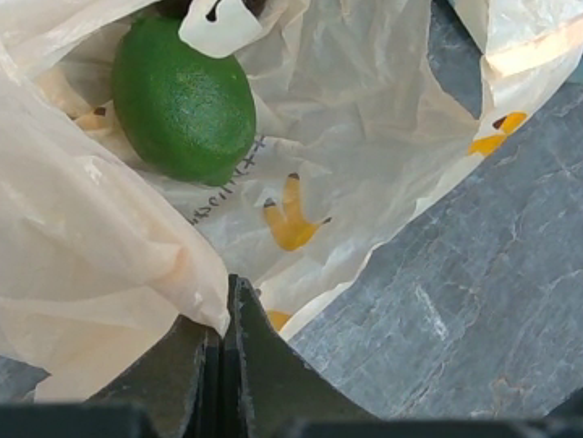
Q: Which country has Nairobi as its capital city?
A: Nairobi is the capital of Kenya.
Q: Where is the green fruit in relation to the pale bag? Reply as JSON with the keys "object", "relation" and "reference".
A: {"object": "green fruit", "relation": "on", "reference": "pale bag"}
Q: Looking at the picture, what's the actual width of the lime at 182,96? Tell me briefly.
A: A gripper closing on the lime at 182,96 needs an opening of about 7.7 centimetres.
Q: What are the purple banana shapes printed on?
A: The banana shapes are yellow, not purple, and they are printed on a pale, thin plastic bag.
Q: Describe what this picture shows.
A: A dark gripper pinches a pale, crumpled plastic bag printed with yellow bananas, with a green fruit lying on it, above a grey stone-like surface.
